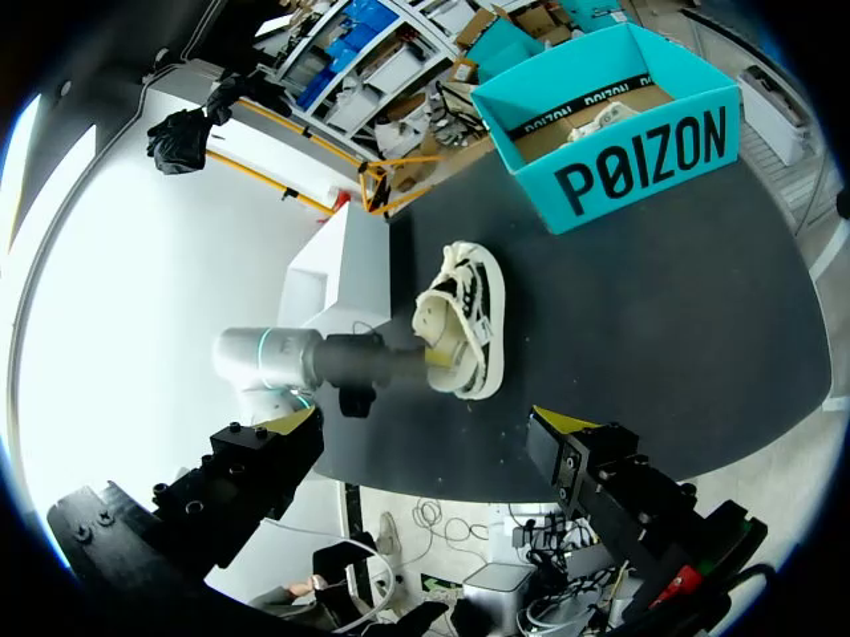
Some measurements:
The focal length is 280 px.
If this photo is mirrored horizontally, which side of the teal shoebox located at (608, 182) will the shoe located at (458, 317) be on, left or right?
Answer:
right
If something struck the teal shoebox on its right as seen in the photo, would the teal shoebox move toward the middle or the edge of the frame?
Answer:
the middle
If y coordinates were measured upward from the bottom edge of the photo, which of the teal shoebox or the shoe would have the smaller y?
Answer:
the shoe
